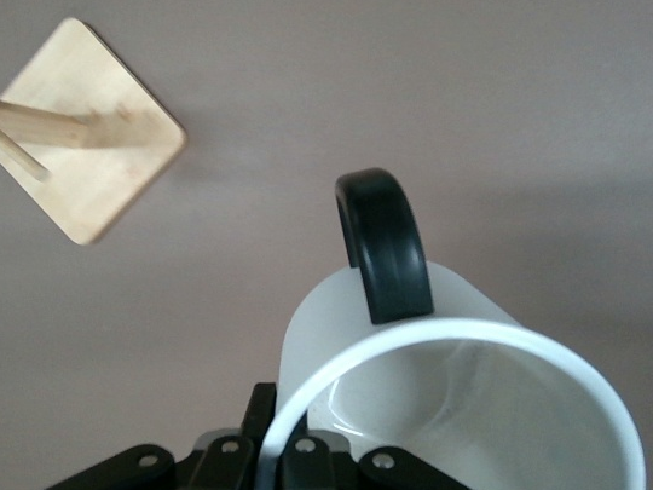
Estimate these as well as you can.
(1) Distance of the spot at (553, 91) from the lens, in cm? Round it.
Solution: That's 42 cm.
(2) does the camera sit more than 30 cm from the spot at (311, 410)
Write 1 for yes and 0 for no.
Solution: 0
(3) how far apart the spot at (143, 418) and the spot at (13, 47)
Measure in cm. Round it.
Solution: Looks like 40 cm.
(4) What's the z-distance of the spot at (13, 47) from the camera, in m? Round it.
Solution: Looks like 0.45 m.
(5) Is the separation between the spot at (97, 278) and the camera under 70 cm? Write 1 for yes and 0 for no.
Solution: 1
